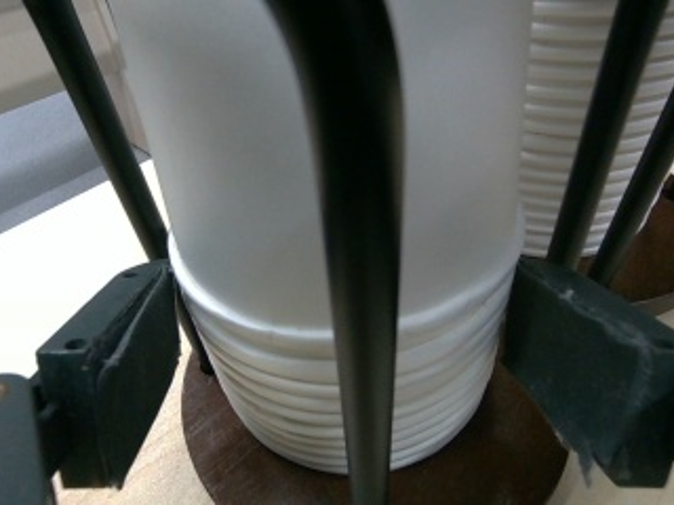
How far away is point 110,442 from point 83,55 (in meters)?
0.065

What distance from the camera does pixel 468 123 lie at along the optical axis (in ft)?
0.175

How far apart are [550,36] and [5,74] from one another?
1438 mm

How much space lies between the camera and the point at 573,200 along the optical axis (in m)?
0.086

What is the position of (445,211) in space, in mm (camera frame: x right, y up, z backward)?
(14, 5, -59)

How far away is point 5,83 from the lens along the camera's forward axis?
3.744 ft

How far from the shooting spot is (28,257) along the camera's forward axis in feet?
0.632

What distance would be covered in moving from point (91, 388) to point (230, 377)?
27 millimetres

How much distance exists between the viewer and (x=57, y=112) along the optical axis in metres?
1.939

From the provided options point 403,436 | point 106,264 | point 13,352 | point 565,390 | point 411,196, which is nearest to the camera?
point 411,196

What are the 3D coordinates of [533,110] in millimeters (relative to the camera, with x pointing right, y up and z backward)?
(52, 37, -124)

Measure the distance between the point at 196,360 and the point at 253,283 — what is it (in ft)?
0.257

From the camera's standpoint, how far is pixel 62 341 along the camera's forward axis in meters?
0.061

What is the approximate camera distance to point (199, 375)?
12.9 cm

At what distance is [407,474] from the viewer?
10.6cm

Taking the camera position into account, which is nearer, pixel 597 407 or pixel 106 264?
pixel 597 407

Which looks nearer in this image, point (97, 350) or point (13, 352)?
point (97, 350)
